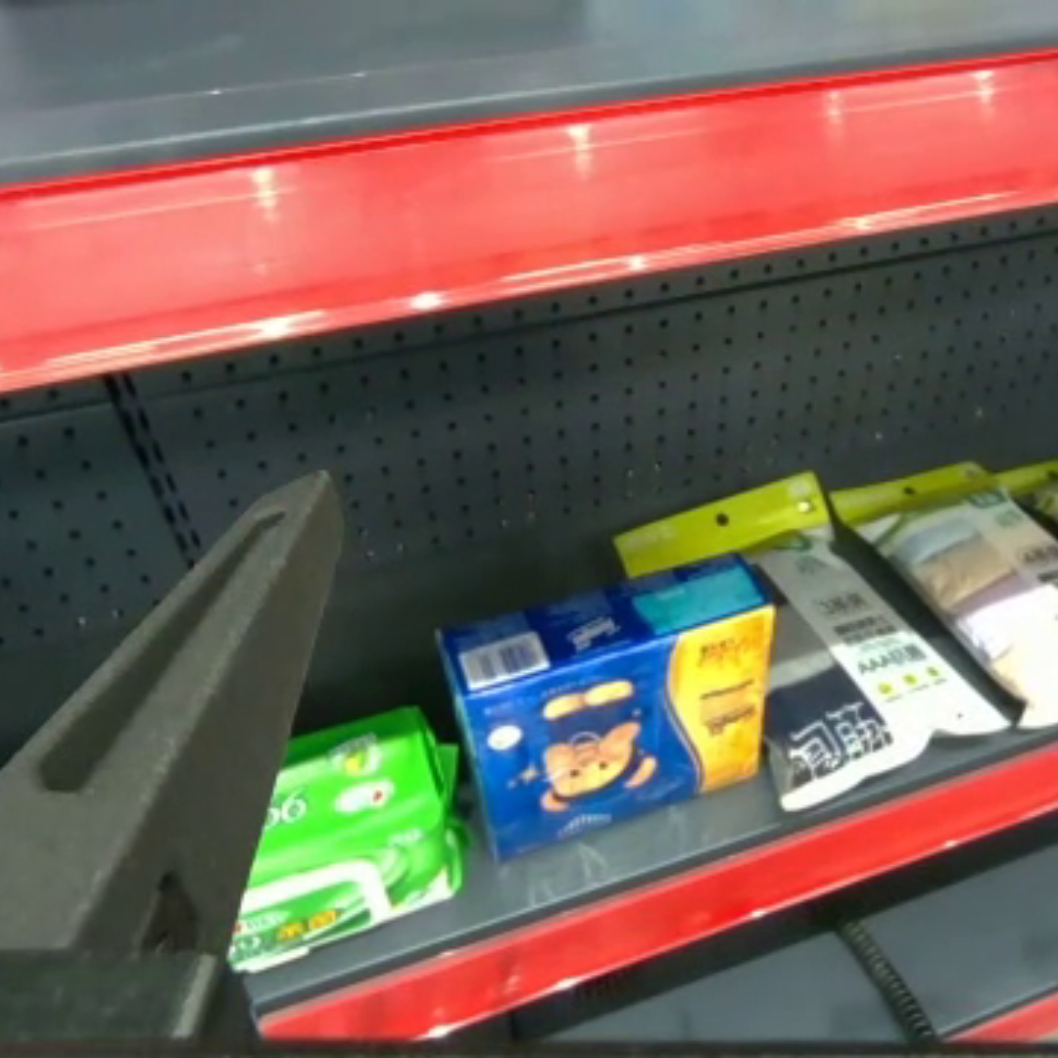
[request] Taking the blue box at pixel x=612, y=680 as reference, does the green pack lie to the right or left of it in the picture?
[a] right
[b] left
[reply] [b] left
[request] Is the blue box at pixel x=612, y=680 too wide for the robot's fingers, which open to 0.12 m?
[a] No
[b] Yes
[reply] [b] Yes
